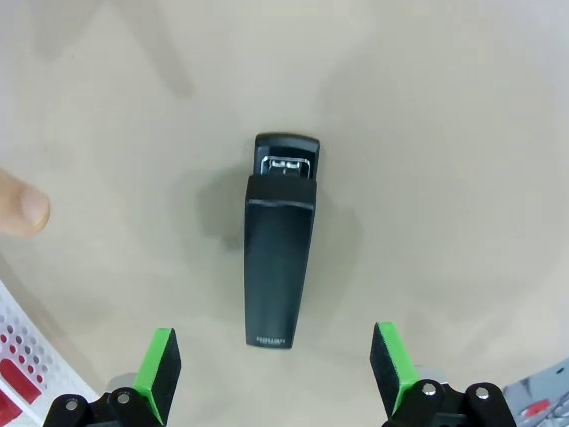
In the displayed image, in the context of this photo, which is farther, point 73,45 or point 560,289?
point 560,289

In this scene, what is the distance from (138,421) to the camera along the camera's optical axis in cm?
7.8

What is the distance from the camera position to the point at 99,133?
184 millimetres

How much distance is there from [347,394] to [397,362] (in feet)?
0.652

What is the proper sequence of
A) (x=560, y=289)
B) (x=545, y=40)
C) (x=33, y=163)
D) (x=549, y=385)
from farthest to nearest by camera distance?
(x=549, y=385)
(x=560, y=289)
(x=33, y=163)
(x=545, y=40)

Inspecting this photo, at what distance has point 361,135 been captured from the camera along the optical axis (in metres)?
0.182

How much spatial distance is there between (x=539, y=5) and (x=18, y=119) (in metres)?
0.314

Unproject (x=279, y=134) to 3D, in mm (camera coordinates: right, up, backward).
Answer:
(-2, 40, -182)

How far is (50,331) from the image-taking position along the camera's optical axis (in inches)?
10.17

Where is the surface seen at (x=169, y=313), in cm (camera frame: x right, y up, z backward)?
(-8.1, -7.0, -24.0)

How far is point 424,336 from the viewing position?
0.244 m

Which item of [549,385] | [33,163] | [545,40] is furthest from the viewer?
[549,385]

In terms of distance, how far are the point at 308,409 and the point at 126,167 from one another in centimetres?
24.6

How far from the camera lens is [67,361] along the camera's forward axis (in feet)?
0.903

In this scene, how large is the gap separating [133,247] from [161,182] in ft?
0.168

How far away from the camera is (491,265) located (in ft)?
0.704

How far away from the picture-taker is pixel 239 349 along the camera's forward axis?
25.3cm

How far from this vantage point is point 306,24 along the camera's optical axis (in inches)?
6.24

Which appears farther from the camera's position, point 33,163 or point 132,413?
point 33,163

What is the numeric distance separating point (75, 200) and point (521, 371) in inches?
15.47

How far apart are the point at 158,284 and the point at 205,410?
148mm

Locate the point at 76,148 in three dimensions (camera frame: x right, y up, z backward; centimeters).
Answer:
(-12.2, 4.0, -18.8)

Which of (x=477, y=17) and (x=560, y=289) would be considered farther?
(x=560, y=289)
